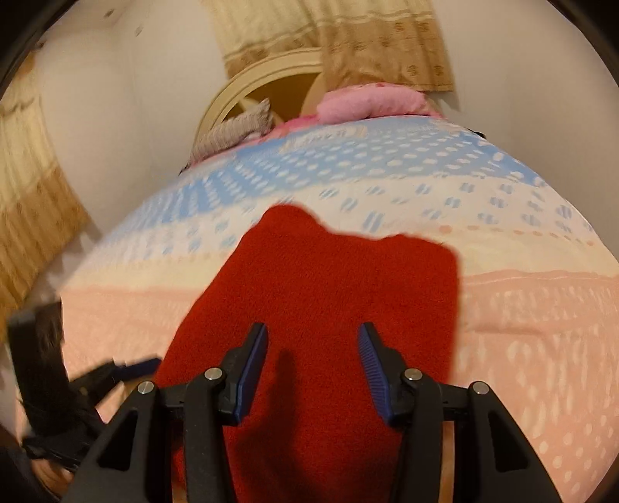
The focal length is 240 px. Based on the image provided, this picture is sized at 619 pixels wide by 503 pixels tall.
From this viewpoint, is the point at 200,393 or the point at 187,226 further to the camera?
the point at 187,226

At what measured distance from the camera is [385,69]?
1030mm

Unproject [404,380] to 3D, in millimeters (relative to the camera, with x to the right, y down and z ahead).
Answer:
(32, 39, 70)

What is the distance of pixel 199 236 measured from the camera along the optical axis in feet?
1.266

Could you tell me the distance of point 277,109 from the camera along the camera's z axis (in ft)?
4.511

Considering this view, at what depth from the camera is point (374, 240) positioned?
7.83 inches

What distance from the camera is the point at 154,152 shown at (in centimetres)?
176.7

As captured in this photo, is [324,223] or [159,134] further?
[159,134]

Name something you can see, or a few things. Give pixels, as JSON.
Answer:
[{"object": "bedspread", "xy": [522, 309]}]

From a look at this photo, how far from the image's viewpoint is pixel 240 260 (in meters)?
0.213

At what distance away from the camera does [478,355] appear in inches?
4.91

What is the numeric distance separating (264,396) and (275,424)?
0.019 meters

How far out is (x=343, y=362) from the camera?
0.431ft

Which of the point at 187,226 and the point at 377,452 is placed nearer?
the point at 377,452

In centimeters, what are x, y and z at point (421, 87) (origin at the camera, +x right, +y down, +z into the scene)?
(68.3, -111.7, 104.7)

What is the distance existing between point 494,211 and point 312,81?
4.935 ft

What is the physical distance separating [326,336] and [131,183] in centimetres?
231.2

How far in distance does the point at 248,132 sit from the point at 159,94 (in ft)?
3.922
